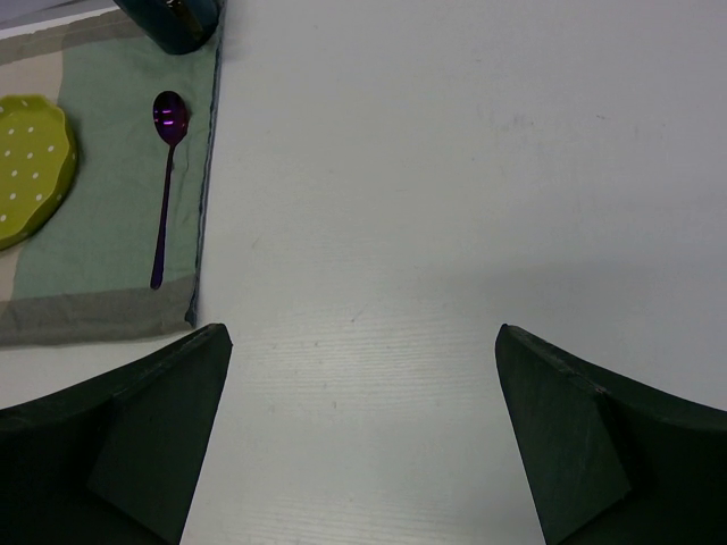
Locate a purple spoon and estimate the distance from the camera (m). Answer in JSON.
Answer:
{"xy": [166, 193], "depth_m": 0.442}

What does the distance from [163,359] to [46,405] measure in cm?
3.0

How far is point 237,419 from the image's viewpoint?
0.362m

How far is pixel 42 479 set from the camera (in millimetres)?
65

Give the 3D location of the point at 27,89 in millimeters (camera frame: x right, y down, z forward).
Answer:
(-404, -222, 539)

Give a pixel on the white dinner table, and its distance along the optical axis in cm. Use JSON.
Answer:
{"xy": [454, 170], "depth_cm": 38.2}

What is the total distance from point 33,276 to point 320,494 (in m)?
0.361

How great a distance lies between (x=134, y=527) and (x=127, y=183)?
0.438 m

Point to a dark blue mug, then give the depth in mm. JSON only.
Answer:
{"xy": [182, 23], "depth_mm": 459}

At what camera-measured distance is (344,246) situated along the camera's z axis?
38.5cm

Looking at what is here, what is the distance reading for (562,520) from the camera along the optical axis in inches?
3.86

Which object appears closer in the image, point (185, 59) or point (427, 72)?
point (427, 72)

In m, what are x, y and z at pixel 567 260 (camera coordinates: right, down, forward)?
(0.158, -0.008, 0.339)

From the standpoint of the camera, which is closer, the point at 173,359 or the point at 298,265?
the point at 173,359

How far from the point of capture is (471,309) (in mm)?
344

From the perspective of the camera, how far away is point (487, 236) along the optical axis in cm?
35.9

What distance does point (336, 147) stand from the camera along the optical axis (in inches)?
16.45

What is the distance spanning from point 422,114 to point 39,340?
1.379ft

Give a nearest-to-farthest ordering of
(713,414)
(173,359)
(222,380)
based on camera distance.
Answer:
(713,414)
(173,359)
(222,380)

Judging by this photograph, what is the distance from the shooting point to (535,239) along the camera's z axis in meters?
0.349
